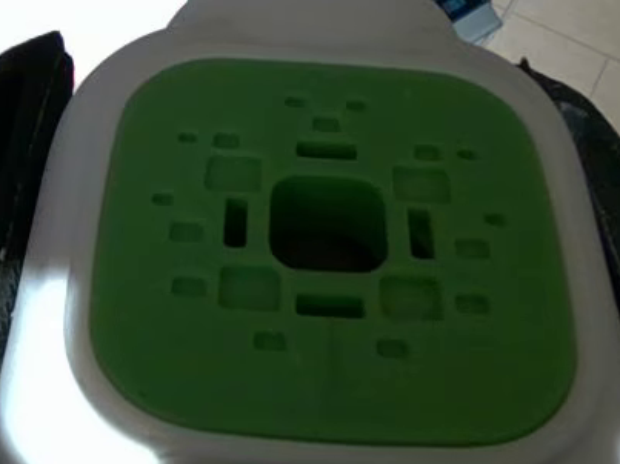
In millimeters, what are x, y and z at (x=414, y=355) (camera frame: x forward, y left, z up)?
(75, -7, -9)

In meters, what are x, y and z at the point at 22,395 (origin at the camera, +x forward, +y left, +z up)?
(0.072, 0.021, -0.012)

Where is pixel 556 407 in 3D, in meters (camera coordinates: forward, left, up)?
(0.074, -0.017, -0.012)

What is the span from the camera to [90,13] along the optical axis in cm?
38.5

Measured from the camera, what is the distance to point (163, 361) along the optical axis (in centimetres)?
7.2

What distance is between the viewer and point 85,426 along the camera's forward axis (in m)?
0.070

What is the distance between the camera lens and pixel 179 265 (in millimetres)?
76

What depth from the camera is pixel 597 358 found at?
0.077 metres

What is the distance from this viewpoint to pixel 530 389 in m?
0.075

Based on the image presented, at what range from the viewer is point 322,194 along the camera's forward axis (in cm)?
8.3

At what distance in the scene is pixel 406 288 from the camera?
7.9 cm

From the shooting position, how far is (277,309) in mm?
76
